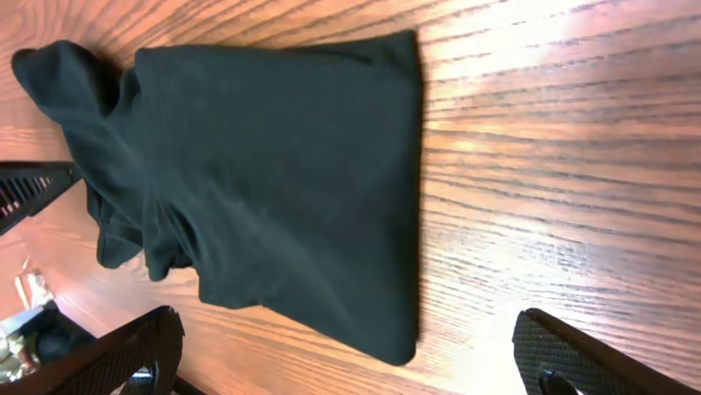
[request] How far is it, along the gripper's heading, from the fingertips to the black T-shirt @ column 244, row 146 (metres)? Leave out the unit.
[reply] 0.157
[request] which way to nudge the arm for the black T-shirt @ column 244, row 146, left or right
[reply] left
